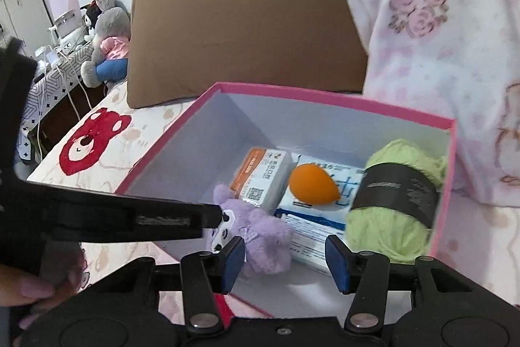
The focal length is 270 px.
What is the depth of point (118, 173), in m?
0.436
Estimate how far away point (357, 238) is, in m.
0.212
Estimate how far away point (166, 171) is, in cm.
29.9
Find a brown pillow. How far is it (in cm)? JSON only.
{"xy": [201, 31], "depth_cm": 41.9}
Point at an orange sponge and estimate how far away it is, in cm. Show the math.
Location: (312, 186)
Edges: (295, 168), (329, 203)
Size in the image = sqrt((329 - 295)**2 + (203 - 168)**2) = 49 px
Physical size ~ 4.9 cm
Distance from the camera = focal length * physical size / size in the image = 270 * 4.9 / 49 = 27.0 cm
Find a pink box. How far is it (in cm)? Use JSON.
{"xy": [203, 150], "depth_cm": 34.3}
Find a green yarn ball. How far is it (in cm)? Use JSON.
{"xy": [386, 231], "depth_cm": 19.0}
